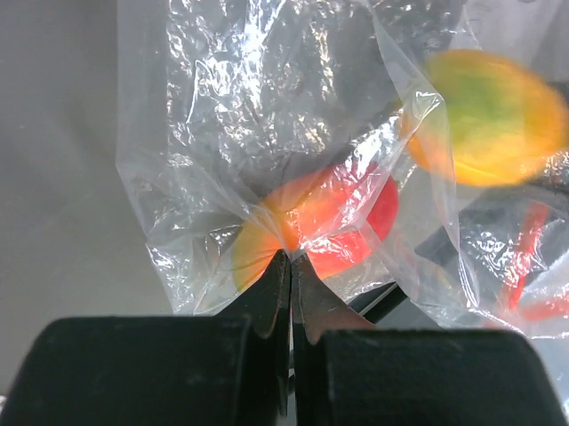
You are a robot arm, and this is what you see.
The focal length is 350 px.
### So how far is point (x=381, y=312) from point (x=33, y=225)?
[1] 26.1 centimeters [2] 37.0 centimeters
[1] 26.1 centimeters

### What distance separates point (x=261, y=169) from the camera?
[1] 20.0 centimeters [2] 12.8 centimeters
[1] 20.0 centimeters

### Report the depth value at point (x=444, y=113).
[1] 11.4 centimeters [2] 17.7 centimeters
[2] 17.7 centimeters

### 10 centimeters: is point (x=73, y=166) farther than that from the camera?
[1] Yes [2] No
[1] Yes

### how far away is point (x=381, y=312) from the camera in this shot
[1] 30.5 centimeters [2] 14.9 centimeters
[1] 30.5 centimeters

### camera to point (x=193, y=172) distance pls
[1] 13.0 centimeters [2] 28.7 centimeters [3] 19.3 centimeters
[3] 19.3 centimeters

